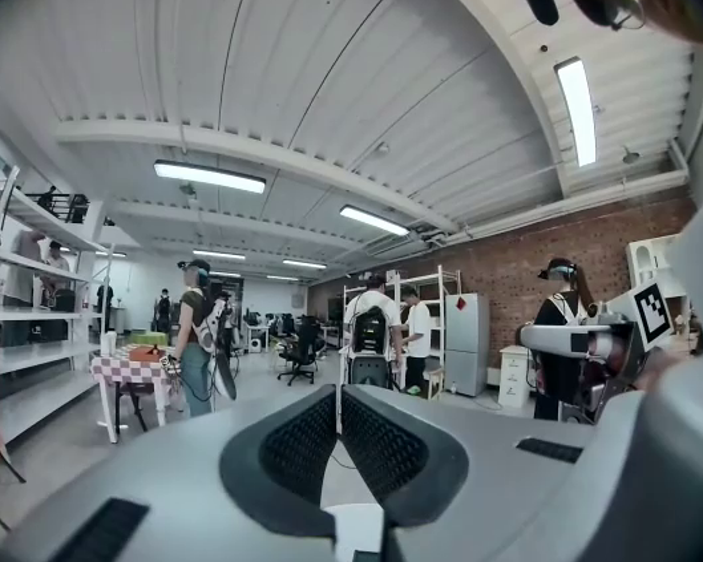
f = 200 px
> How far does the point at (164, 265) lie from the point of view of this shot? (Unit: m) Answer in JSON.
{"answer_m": 3.93}
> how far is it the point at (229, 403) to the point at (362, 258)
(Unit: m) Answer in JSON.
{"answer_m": 4.17}
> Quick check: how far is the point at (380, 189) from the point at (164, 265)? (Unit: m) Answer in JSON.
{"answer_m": 5.41}
